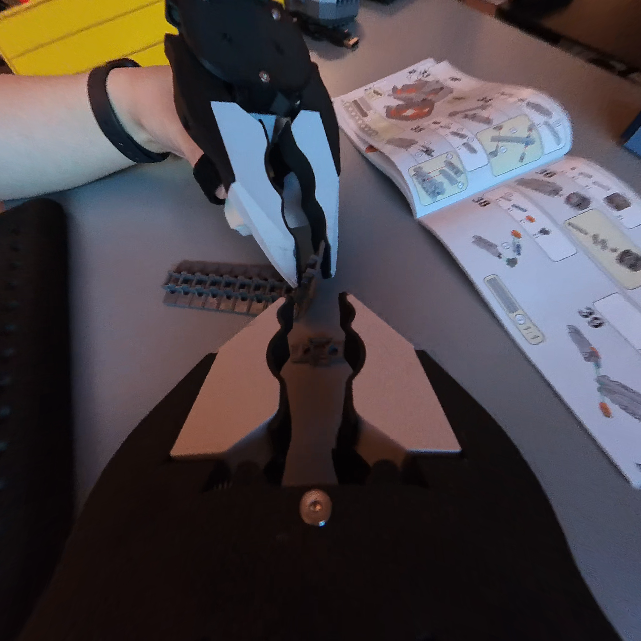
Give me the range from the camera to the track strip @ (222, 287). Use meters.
0.202 m.

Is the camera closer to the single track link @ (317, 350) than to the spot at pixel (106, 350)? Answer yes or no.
Yes.

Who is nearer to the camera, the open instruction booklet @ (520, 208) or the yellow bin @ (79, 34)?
The open instruction booklet.

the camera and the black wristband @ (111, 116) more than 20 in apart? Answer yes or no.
No.

